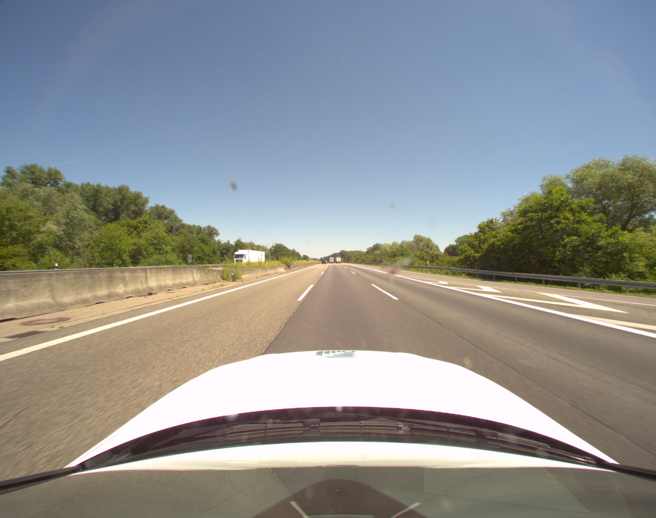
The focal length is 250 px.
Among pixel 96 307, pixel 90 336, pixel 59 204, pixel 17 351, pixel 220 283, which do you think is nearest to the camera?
pixel 17 351

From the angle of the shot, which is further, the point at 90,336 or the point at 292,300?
the point at 292,300

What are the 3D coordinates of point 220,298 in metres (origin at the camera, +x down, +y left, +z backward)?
(1.65, 4.60, -10.06)

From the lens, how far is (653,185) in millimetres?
17361

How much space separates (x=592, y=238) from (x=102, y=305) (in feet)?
84.4

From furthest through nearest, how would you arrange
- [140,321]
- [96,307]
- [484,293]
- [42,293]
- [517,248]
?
1. [517,248]
2. [484,293]
3. [96,307]
4. [42,293]
5. [140,321]

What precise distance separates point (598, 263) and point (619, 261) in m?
1.04

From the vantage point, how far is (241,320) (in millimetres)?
6240

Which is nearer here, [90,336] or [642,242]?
[90,336]

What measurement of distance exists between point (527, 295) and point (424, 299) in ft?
15.0

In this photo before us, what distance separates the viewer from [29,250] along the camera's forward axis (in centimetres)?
2610

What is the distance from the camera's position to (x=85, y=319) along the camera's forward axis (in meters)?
6.47

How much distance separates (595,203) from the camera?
20333mm

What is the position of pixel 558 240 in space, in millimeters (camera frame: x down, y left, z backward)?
(-1256, -16651, -18060)

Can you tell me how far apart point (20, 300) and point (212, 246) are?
7052 cm

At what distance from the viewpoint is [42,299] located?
6.99m

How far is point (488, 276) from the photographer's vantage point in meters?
22.6

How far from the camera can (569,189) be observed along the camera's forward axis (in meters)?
21.7

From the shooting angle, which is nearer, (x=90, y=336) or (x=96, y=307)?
(x=90, y=336)

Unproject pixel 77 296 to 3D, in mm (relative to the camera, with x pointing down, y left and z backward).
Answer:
(1232, 8246, -7941)

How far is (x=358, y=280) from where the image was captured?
17912 mm

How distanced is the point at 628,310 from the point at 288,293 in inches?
444

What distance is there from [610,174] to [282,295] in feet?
85.4
